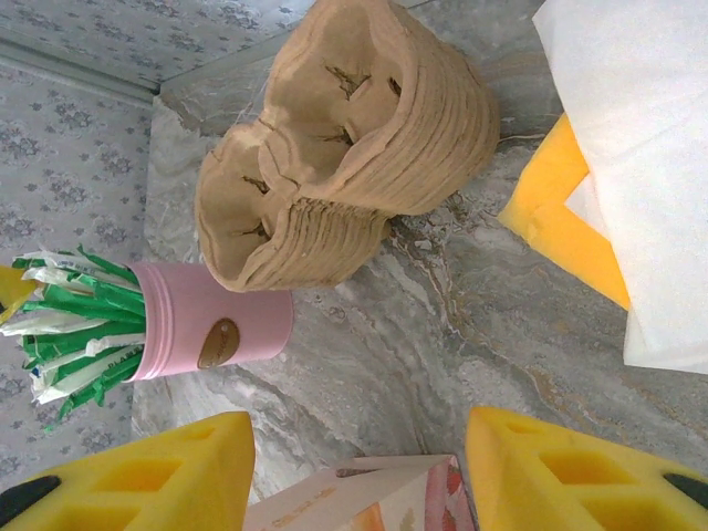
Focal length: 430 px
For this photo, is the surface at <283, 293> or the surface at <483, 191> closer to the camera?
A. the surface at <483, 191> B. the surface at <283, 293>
A.
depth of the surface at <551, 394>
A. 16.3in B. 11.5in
B.
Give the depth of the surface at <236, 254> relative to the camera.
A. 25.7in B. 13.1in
B.
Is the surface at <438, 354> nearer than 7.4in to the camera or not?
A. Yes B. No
B.
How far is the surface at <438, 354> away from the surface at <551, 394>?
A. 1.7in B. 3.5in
B.
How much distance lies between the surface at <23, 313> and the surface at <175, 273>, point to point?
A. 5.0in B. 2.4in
A.
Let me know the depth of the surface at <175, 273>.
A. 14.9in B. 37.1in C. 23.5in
A.
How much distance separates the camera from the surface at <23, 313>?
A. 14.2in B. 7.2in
A.
